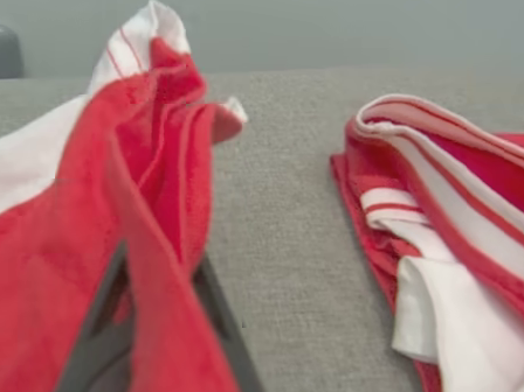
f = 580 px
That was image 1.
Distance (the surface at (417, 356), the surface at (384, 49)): 0.49m.
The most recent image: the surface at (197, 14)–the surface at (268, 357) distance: 0.44m.
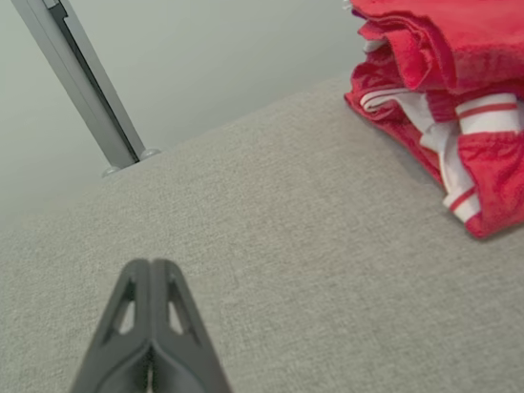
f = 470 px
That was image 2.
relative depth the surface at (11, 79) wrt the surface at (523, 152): 0.39m.
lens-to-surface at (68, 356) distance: 0.24m.
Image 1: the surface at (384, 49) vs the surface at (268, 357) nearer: The surface at (268, 357).
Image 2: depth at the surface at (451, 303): 0.22m.
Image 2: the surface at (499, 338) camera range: 0.20m.
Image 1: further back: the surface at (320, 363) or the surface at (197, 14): The surface at (197, 14).
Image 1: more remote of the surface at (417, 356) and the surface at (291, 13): The surface at (291, 13).
